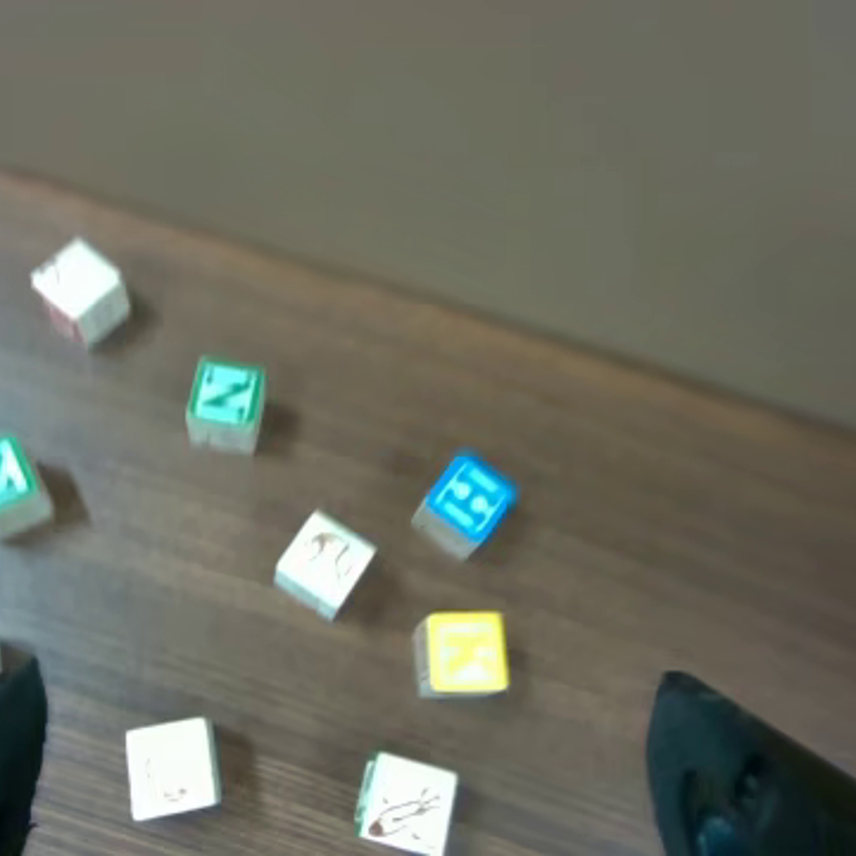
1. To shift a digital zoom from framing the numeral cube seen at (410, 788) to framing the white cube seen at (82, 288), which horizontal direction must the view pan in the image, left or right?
Left.
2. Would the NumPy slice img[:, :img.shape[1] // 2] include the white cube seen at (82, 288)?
Yes.
